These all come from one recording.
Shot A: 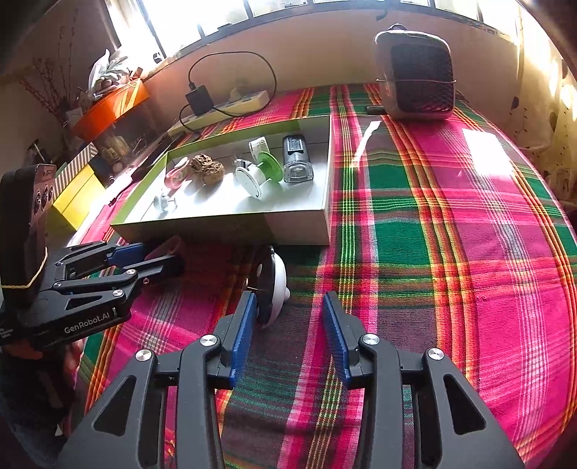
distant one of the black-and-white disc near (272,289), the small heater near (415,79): The small heater.
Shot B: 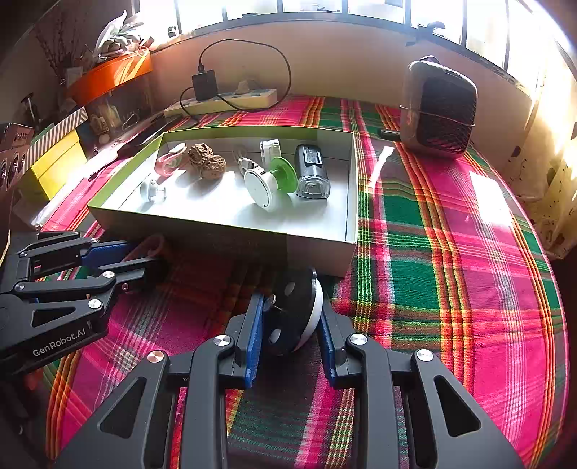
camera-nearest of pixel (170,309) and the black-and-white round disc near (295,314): The black-and-white round disc near (295,314).
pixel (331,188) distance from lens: 0.195 metres.
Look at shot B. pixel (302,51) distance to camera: 0.356 metres.
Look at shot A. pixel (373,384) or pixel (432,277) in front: Pixel (373,384).
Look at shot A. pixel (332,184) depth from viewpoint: 0.184 metres.
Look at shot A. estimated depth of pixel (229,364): 0.069 metres.
